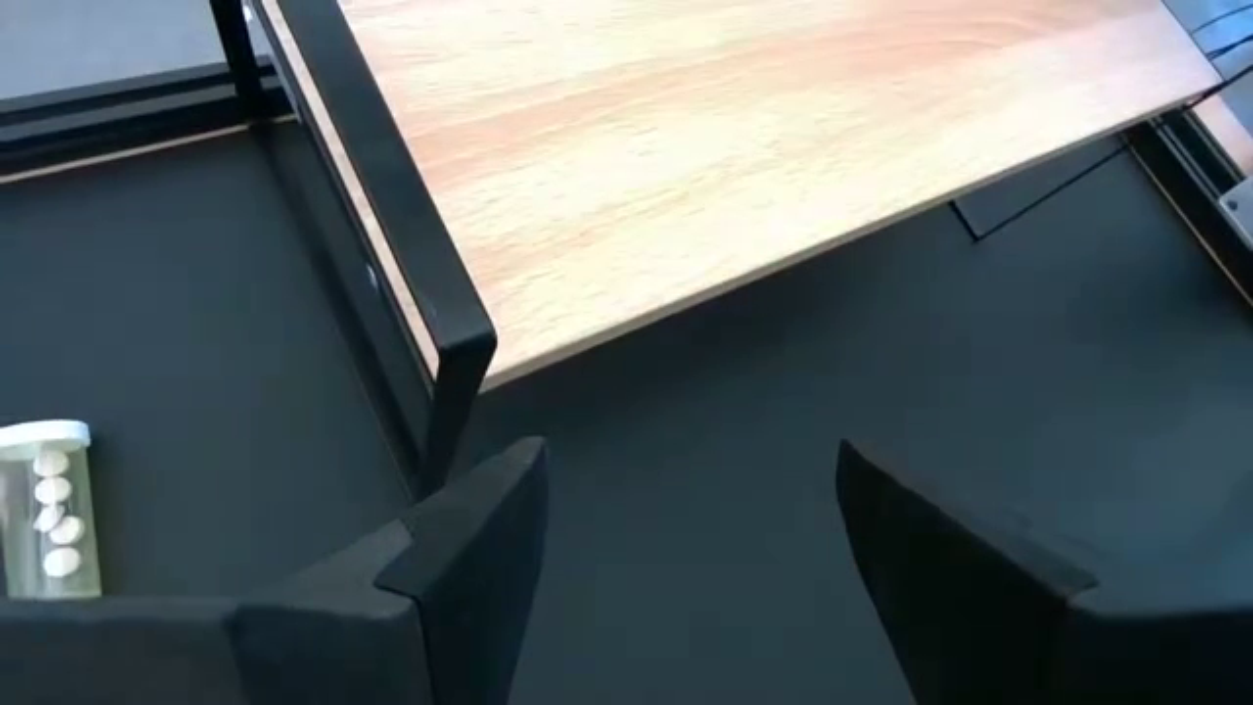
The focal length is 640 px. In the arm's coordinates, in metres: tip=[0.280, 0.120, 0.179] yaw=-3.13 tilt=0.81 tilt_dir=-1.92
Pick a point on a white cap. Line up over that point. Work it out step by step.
White cap: pixel (32, 437)
Where the gripper would land: (505, 561)
Error right in the image: about -0.167 m
Error up in the image: about 0.033 m
Image right, in the arm's axes = (cos(yaw), sin(yaw)) = (cos(-3.13), sin(-3.13)) = (-1.000, -0.012)
Image up, in the arm's axes = (-sin(yaw), cos(yaw)) = (0.012, -1.000)
Move = error right * image right + error up * image up = -0.167 * (-1.000, -0.012) + 0.033 * (0.012, -1.000) = (0.167, -0.031) m
Goal = tip + move = (0.280, 0.120) + (0.167, -0.031) = (0.447, 0.089) m
Length of the move = sqrt(0.167^2 + (-0.031)^2) = 0.170 m
Lined up before moving (within 0.02 m)? 0.170 >= 0.02, so no
